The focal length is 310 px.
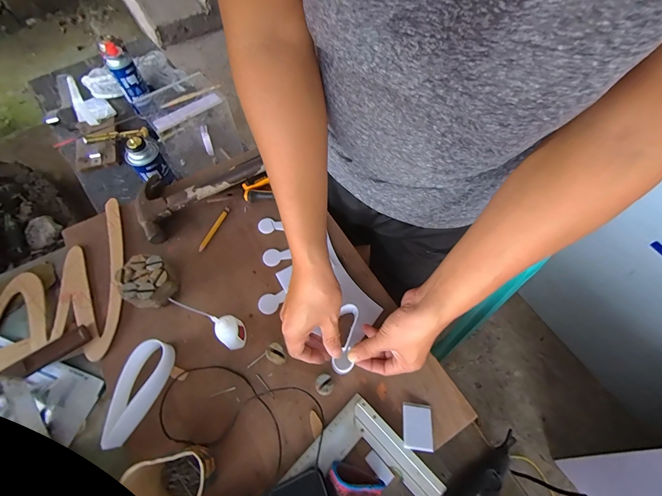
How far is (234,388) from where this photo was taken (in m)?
0.44

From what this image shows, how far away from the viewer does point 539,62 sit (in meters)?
0.20

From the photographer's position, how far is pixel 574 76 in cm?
19.4

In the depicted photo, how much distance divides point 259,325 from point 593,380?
1248mm

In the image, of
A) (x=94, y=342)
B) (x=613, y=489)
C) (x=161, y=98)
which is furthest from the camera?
(x=613, y=489)

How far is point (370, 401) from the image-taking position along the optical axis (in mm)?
436

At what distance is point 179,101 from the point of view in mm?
643

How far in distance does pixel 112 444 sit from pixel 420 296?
1.387ft

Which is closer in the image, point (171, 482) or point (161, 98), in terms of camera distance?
point (171, 482)

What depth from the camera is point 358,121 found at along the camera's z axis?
0.34 meters

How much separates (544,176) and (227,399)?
46.4 centimetres

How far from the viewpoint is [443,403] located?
43.8 centimetres

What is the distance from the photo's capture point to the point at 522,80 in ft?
0.68

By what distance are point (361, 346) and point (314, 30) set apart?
35.9 centimetres

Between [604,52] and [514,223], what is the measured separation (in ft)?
0.52

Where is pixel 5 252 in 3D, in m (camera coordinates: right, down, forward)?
(-1.200, 0.018, 1.154)

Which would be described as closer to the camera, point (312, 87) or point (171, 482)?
point (312, 87)

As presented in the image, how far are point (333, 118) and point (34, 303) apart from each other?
0.54 meters

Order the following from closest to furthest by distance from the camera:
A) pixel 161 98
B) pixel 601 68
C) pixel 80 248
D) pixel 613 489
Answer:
pixel 601 68
pixel 80 248
pixel 161 98
pixel 613 489

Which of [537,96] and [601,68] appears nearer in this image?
[601,68]

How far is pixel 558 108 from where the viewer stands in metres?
0.22

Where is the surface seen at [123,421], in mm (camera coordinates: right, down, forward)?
(-265, 221, 400)

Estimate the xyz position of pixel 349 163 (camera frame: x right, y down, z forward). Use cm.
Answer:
(2.7, -12.6, 46.4)
